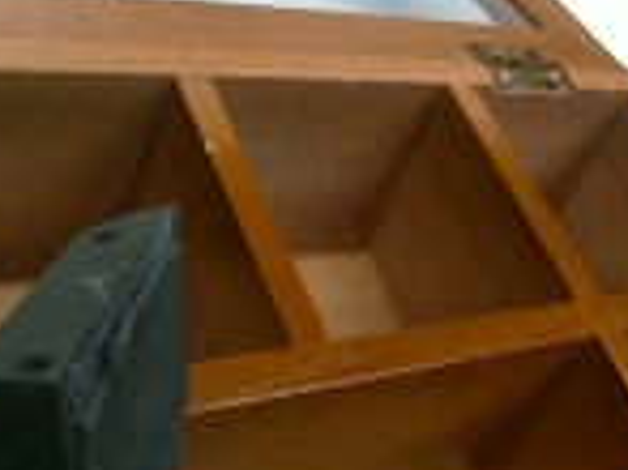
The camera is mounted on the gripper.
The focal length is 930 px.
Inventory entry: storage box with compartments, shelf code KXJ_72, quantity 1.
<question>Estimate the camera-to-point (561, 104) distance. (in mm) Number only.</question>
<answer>222</answer>
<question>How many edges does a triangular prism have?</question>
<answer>Nine edges</answer>
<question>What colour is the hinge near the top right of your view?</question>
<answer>The hinge is a dull brassy colour.</answer>
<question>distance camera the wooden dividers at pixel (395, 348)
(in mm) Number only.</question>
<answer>145</answer>
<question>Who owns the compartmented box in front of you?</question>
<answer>I can't tell who owns the box from this photo.</answer>
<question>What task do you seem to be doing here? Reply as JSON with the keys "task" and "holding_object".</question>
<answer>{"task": "reaching over or into an open compartmented box, perhaps to place or pick up an item", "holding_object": "none visible"}</answer>
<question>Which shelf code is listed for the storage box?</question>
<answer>KXJ_72</answer>
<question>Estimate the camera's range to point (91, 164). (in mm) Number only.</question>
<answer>174</answer>
